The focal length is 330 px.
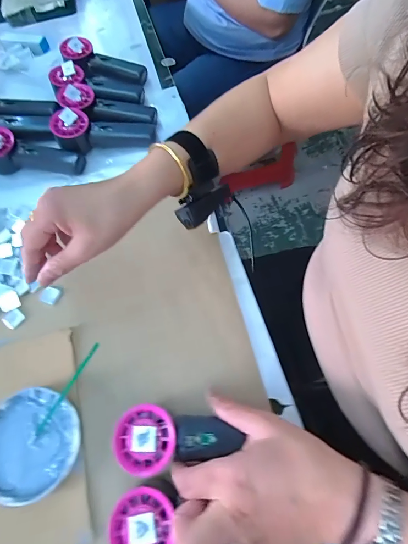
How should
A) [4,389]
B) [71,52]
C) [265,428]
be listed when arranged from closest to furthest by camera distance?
[265,428] → [4,389] → [71,52]

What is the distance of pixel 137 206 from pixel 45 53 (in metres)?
0.55

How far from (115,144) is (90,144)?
4.5 centimetres

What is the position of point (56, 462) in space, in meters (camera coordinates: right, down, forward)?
(-0.153, 0.192, 0.361)

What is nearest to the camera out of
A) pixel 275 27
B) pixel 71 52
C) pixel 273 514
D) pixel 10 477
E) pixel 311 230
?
pixel 273 514

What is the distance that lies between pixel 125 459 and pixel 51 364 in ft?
0.48

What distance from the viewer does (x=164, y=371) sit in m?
0.40

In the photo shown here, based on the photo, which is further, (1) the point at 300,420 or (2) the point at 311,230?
(2) the point at 311,230

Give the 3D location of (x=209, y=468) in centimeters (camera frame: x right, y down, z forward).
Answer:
(0.4, 15.9, 29.9)

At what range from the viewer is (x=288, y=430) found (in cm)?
30.8

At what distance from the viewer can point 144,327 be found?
424mm

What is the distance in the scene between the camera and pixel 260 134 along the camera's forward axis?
1.145 feet

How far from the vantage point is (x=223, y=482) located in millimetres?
289

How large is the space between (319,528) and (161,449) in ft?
0.46

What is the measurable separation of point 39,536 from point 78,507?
0.133 ft

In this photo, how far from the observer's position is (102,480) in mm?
365

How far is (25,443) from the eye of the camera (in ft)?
1.20

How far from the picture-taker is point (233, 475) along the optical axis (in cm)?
29.1

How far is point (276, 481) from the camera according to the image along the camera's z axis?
285 millimetres

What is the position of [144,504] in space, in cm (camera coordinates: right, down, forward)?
(-5.3, 19.8, 31.5)

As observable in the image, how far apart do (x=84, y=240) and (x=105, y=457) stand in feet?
0.76

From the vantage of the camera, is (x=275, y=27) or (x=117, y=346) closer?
(x=117, y=346)

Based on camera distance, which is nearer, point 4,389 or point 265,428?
point 265,428
